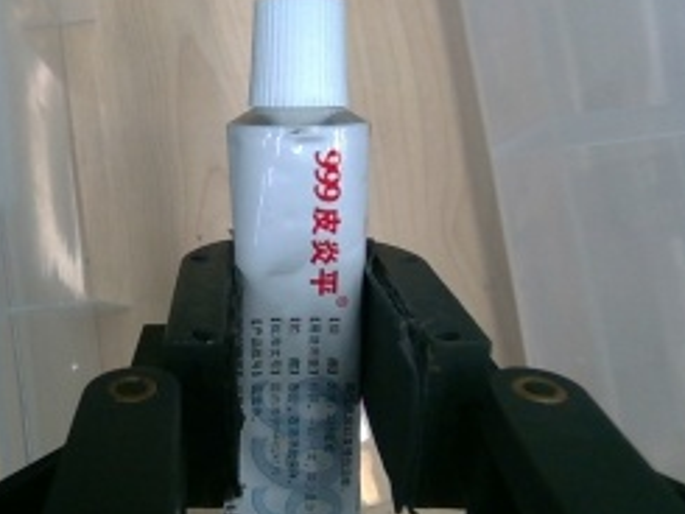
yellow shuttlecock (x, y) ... no yellow shuttlecock in view
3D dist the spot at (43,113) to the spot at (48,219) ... 0.043 m
